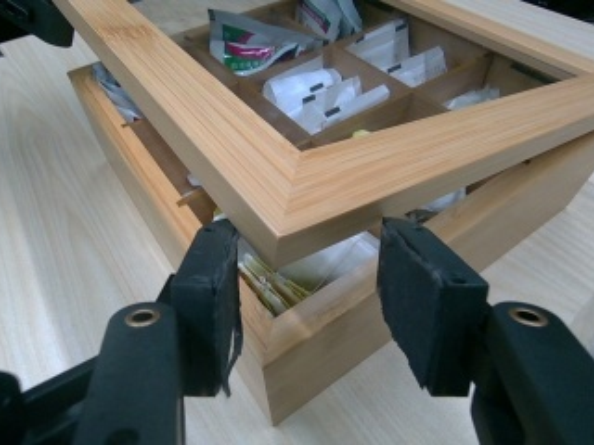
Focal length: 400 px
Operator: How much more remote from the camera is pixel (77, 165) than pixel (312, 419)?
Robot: I'd say 11.2 centimeters.
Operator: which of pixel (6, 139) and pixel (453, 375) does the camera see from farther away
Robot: The more distant is pixel (6, 139).
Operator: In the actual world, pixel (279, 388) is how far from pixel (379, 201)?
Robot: roughly 8.7 centimeters
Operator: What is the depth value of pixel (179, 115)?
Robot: The camera is 12.9 centimeters from pixel (179, 115).
